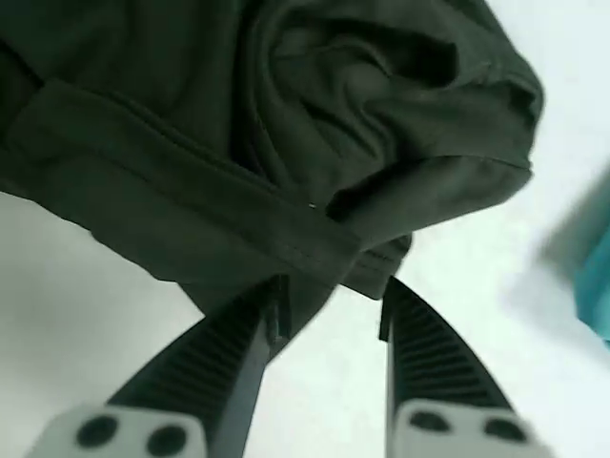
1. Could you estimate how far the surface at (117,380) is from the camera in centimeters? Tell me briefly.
20.6 cm or so.
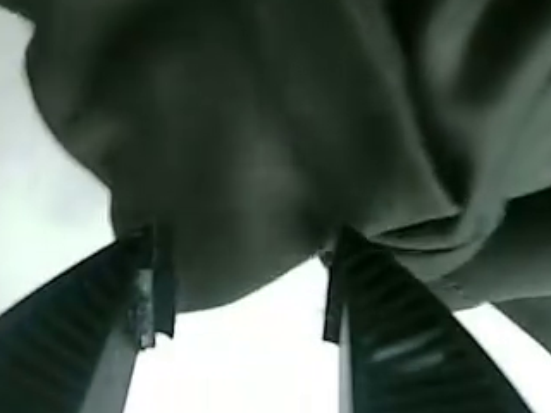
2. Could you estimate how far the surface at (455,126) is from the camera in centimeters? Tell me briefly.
13.0 cm or so.
